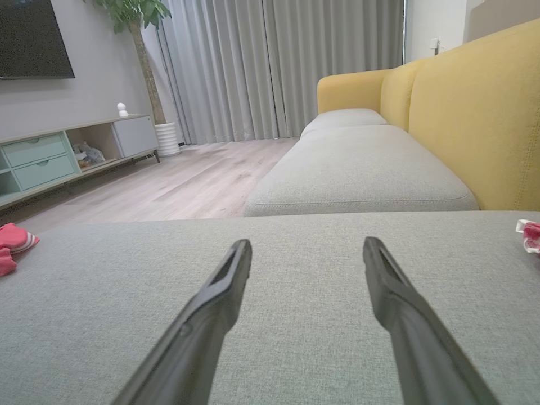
Ranking the spot at pixel (13, 19) and the potted plant seen at (147, 66) by depth, the farther comes out as the potted plant seen at (147, 66).
The distance from the camera to the spot at pixel (422, 210) is 0.57 m.
The camera is separated from the spot at pixel (230, 232) by 0.44 m.
Seen from the camera, the spot at pixel (25, 219) lies at a depth of 1.94 m.
The photo places the TV cabinet seen at (28, 163) at a depth of 1.93 m.
Of the spot at pixel (353, 210) and the spot at pixel (88, 88), the one farther from the camera is the spot at pixel (88, 88).
